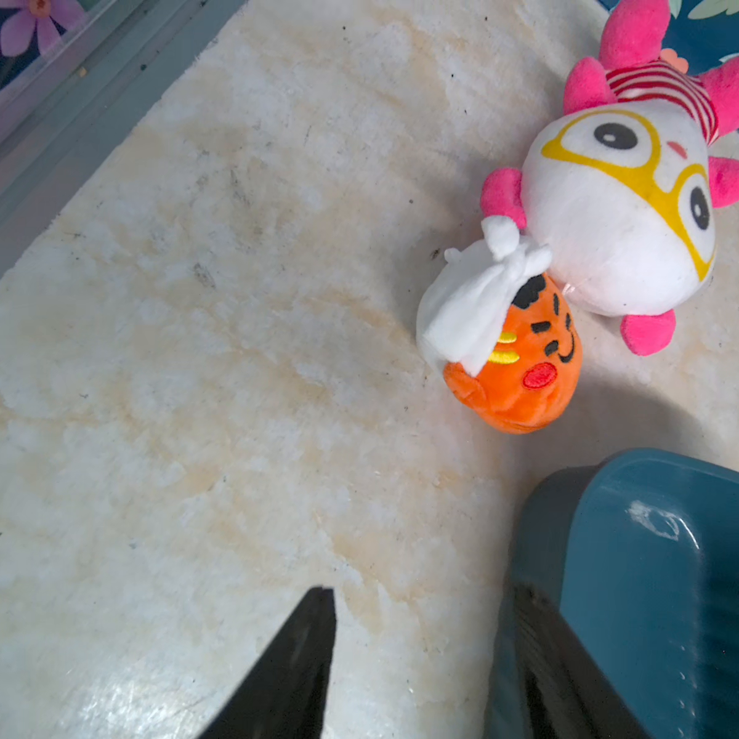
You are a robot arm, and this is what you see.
- If you covered the left half of this photo with your hand, would most of the plush toy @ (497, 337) still be visible?
- yes
- Would the plush toy have to move rightward in the picture to reach its centre?
- no
